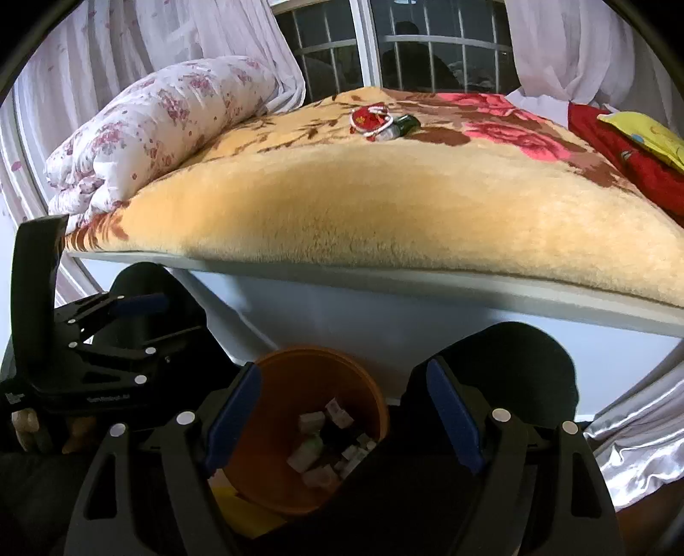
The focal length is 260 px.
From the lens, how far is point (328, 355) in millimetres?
367

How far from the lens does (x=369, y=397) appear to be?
36.0cm

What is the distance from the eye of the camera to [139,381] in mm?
97

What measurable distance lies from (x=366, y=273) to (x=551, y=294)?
0.495ft

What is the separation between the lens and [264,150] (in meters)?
0.365

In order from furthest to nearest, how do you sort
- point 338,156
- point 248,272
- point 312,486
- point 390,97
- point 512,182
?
point 390,97, point 312,486, point 248,272, point 338,156, point 512,182

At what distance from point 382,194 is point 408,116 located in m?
0.273

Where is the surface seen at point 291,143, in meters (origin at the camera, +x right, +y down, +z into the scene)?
(-0.086, -0.247, 0.367)

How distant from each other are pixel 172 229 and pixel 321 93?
841mm

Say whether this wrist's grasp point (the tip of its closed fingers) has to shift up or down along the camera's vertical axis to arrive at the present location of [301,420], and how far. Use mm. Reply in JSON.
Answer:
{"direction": "down", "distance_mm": 214}

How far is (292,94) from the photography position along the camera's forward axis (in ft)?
2.065

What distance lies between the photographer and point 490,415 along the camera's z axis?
6.9 cm

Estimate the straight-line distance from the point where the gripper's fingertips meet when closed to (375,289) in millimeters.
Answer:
97

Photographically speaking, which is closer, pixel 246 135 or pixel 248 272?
pixel 248 272

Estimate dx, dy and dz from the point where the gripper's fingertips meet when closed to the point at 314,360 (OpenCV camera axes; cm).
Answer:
(-4.5, 5.9, 25.7)

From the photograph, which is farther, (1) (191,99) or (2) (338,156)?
(1) (191,99)

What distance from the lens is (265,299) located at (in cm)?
31.4

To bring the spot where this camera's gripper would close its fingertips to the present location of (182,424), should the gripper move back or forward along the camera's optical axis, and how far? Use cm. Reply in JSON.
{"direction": "back", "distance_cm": 6.6}

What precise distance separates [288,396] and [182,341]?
333 mm

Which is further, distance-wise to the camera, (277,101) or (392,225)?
(277,101)

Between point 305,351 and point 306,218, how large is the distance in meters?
0.236

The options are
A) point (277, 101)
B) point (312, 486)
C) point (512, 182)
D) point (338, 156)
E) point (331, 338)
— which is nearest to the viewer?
point (512, 182)

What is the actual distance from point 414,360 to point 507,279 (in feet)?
0.582

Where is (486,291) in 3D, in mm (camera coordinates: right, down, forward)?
(107, -4, 178)

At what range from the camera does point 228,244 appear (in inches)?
8.48

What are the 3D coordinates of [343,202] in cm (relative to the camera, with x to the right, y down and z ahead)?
(-0.1, -6.5, 17.4)

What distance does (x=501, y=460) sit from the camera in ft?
0.166
